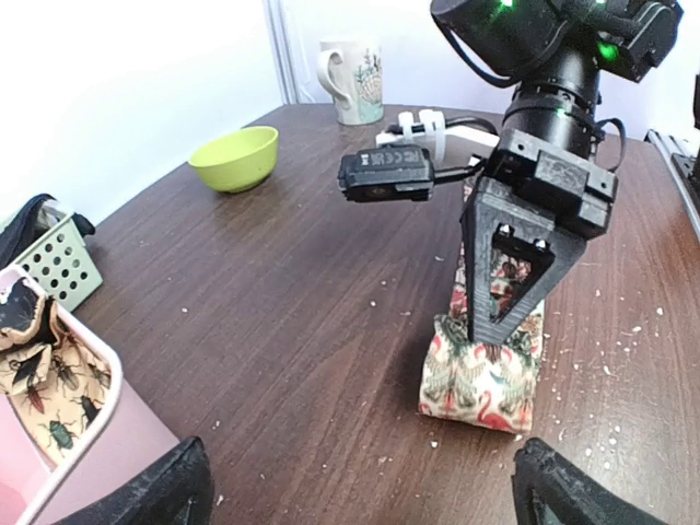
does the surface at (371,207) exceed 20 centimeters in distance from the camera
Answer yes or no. yes
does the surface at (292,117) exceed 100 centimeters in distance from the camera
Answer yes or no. no
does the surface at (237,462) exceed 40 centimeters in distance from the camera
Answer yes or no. no
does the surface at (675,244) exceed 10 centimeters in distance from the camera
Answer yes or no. yes
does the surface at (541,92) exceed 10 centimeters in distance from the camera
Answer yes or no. yes
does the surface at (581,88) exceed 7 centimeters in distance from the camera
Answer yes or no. yes
